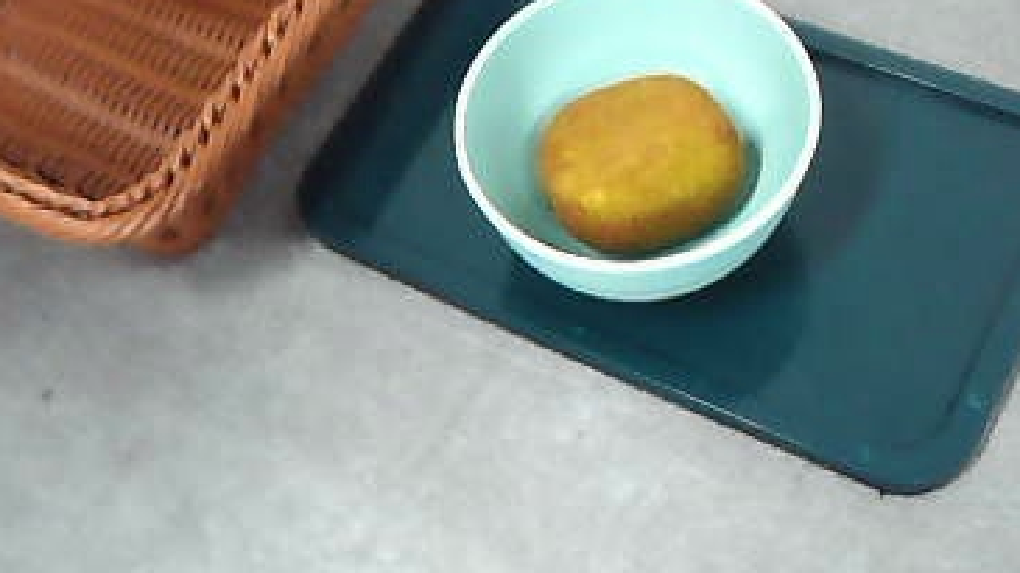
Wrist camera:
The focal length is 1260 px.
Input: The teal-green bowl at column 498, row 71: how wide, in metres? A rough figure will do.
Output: 0.12 metres
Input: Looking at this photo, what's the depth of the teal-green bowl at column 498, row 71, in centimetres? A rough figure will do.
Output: 44 centimetres
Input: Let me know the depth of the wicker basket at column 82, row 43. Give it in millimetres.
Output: 515 millimetres
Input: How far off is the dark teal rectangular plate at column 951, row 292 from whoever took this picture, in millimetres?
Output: 439 millimetres
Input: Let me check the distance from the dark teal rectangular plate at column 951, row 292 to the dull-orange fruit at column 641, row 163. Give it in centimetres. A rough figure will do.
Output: 12 centimetres
